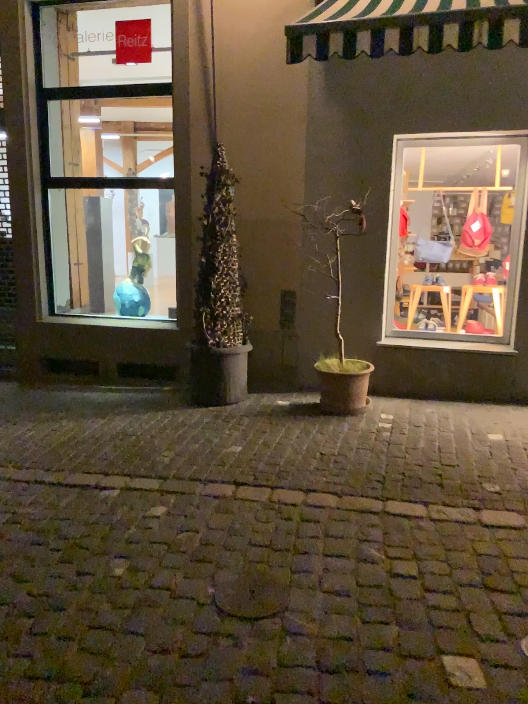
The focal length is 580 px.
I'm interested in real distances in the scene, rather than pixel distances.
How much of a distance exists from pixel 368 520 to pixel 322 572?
22.5 inches

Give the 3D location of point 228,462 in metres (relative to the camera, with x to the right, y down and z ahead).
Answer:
(-0.23, 0.78, 3.86)

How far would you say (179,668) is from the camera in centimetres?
199

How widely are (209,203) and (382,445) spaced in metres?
2.42

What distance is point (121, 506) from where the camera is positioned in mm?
3287

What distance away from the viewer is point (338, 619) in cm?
226

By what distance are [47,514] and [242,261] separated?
2614 mm

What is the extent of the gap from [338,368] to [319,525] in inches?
69.8

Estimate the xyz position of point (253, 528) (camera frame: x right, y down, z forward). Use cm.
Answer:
(-5, 95, 301)

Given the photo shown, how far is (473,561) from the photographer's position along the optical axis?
2682mm

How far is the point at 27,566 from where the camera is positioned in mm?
2676

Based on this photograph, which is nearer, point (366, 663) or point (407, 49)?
point (366, 663)

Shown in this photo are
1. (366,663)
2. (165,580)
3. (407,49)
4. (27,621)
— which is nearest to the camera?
(366,663)

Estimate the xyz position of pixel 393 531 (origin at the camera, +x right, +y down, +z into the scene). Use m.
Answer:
(0.66, 0.94, 2.96)

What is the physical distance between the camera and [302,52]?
12.2 ft

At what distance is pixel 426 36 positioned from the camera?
3.47m

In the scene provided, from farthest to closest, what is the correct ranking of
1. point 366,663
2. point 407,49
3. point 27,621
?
point 407,49 > point 27,621 > point 366,663

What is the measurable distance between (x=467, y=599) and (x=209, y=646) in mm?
1073

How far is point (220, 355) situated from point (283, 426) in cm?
88

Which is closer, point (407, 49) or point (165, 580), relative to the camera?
point (165, 580)

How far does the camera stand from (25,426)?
184 inches

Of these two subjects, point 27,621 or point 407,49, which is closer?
point 27,621

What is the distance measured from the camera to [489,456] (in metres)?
3.79
